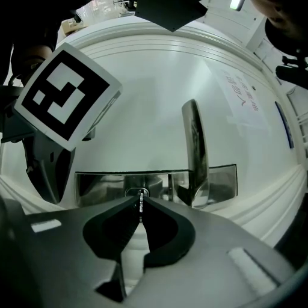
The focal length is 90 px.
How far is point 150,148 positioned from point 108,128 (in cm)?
9.4

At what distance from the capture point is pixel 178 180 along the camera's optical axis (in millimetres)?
140

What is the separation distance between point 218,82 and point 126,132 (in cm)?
32.5

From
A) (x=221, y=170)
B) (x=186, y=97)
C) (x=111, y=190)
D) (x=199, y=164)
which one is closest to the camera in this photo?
(x=199, y=164)

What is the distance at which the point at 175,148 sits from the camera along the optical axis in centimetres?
16.3

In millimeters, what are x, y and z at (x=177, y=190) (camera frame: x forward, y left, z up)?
(137, -37, -57)

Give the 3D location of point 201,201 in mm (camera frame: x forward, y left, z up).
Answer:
(89, -53, -52)

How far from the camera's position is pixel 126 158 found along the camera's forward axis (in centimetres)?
15.6

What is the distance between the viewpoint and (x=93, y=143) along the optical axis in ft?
0.52

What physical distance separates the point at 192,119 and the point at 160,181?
0.325 feet

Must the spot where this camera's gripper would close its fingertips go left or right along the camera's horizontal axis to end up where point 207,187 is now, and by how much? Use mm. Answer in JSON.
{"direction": "right", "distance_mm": 73}

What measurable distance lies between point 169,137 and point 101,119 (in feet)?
0.48

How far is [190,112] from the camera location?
10.1 cm

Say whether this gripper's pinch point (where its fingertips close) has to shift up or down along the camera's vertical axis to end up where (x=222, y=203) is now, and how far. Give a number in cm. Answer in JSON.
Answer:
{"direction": "down", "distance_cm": 4.3}

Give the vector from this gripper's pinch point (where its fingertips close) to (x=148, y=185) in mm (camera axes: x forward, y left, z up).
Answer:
(31, -8, 1)

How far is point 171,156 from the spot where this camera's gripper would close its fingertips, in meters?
0.09

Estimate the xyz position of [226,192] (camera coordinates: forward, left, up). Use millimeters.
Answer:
(146, -143, -75)

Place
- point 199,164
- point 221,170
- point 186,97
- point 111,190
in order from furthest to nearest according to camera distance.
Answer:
point 186,97, point 221,170, point 111,190, point 199,164

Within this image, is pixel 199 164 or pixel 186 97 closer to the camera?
pixel 199 164

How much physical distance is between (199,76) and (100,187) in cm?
37.4

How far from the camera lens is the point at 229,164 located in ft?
0.53

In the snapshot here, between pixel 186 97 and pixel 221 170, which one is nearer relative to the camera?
pixel 221 170

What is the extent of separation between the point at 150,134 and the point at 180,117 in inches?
2.88

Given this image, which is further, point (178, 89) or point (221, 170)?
point (178, 89)

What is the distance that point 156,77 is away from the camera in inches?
7.75

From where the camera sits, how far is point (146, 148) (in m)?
0.16

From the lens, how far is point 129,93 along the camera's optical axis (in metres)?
0.18
